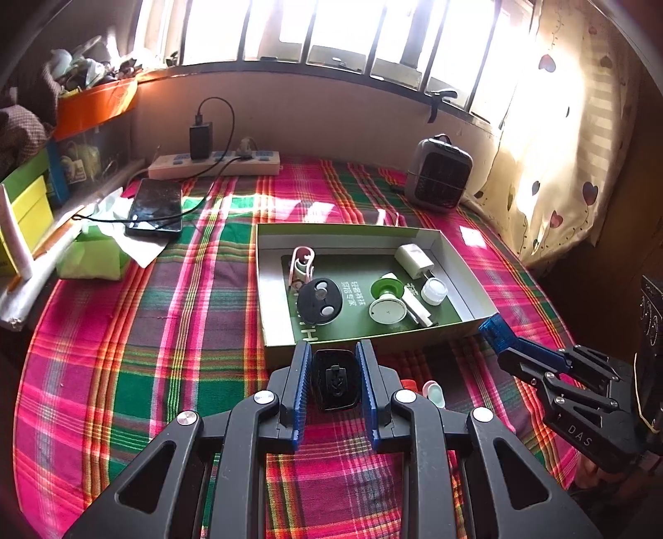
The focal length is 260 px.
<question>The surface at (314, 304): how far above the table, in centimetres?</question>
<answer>It's 1.7 centimeters up.</answer>
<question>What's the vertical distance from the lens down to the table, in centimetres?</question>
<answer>It's 18.8 centimeters up.</answer>
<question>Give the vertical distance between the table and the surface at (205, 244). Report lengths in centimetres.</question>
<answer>It's 0.0 centimeters up.</answer>
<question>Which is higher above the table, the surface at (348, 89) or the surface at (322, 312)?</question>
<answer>It's the surface at (348, 89).</answer>
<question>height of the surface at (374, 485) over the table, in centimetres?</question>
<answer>It's 0.0 centimeters up.</answer>
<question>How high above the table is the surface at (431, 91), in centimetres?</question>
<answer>It's 23.1 centimeters up.</answer>
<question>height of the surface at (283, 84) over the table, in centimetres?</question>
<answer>Its height is 16.7 centimeters.</answer>
